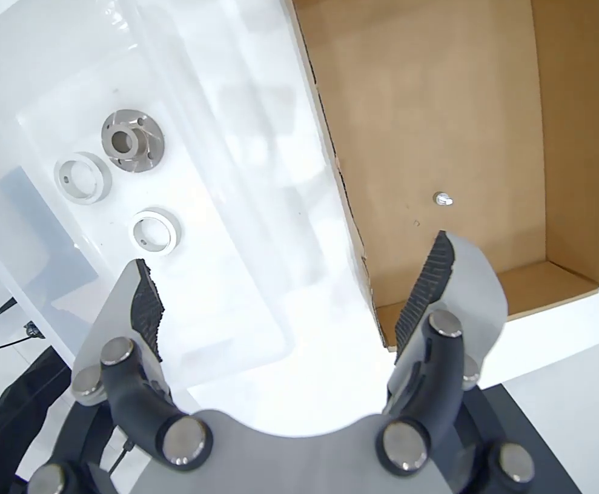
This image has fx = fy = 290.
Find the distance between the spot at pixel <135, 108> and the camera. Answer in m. 0.259 m.
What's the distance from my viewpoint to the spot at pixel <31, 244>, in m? 0.305 m.
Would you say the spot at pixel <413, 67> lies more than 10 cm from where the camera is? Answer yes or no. Yes.
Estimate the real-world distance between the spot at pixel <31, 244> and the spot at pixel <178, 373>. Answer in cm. 21.8 cm.
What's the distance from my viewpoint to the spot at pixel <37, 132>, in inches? 10.4 in.
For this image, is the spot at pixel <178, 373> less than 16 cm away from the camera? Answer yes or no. No.
